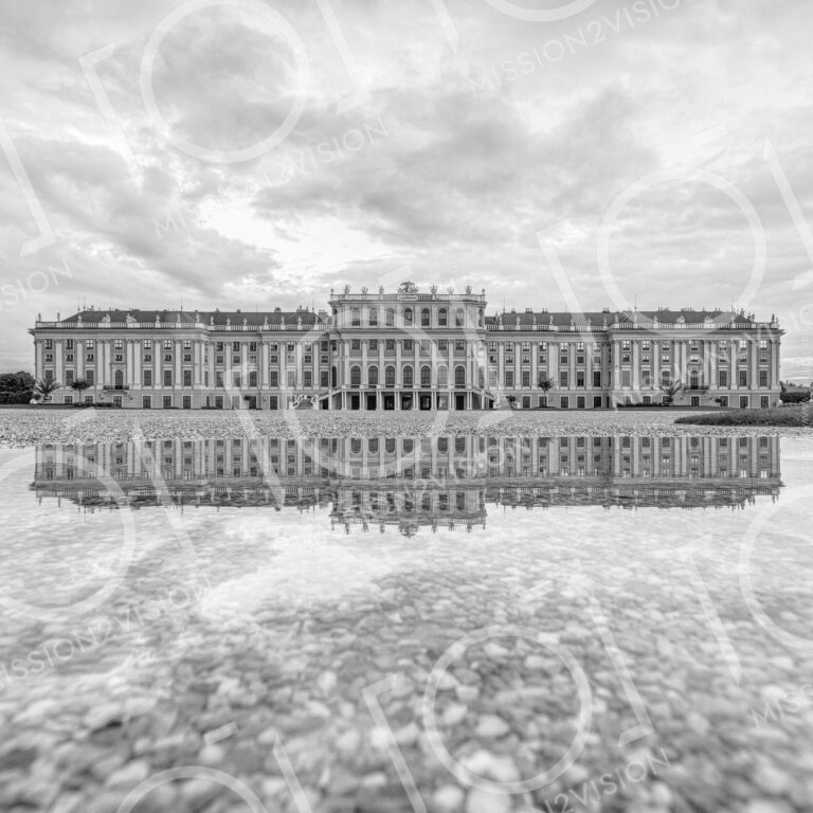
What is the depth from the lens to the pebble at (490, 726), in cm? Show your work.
Opposite edges: (475, 728), (510, 728)
Actual size parallel to the image plane ~ 14.3 cm
Size in pixels = 510 - 475 = 35 px
Focal length ~ 540 px
Depth = focal length * actual size / size in pixels = 540 * 14.3 / 35 = 220.6 cm
